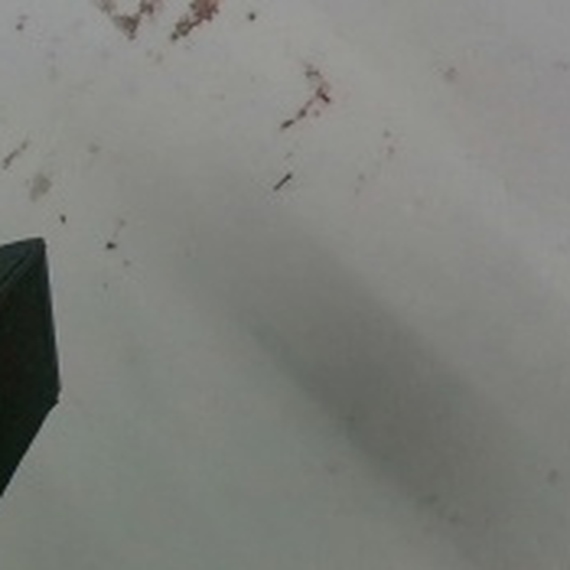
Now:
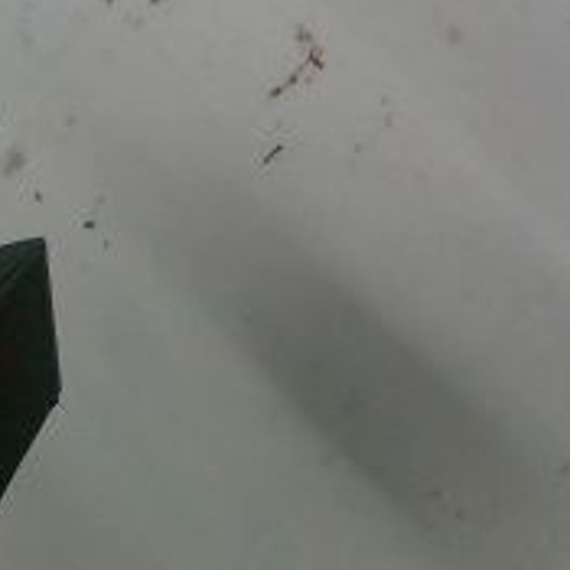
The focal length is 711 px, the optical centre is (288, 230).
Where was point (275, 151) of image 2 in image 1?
[285, 179]
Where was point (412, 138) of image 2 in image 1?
[412, 168]
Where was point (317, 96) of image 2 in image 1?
[324, 128]
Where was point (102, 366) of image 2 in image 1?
[121, 378]
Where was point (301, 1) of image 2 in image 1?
[310, 41]
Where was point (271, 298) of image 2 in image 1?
[281, 315]
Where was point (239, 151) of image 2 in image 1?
[251, 178]
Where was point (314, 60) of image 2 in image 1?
[322, 95]
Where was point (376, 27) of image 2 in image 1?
[379, 66]
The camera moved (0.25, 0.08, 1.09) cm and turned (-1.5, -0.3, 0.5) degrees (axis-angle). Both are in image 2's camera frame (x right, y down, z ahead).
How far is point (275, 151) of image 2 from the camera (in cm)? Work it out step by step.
In image 1: (285, 179)
Lens distortion: small
Corrected for the turn = (285, 179) rotated by (1.5, 0.3, -0.5) degrees = (288, 160)
Shift in x = 288 − 275 = 13 px
Pixels from centre = 288 − 288 = 0 px
Depth = (focal length × move right − pixels from centre × move ahead) ÷ shift = (711 × 0.25 − 0 × 1.09) ÷ 13 = (177.75 − 0) ÷ 13 = 177.75 ÷ 13 = 13.7 cm
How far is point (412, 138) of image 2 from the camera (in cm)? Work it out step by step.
In image 1: (412, 168)
Lens distortion: small
Corrected for the turn = (412, 168) rotated by (1.5, 0.3, -0.5) degrees = (416, 148)
Shift in y = 148 − 138 = 10 px
Pixels from centre = 148 − 230 = -82 px
Depth = (focal length × move down − pixels from centre × move ahead) ÷ shift = (711 × 0.08 − (-82) × 1.09) ÷ 10 = (56.88 − (-89.38)) ÷ 10 = 146.26 ÷ 10 = 14.6 cm
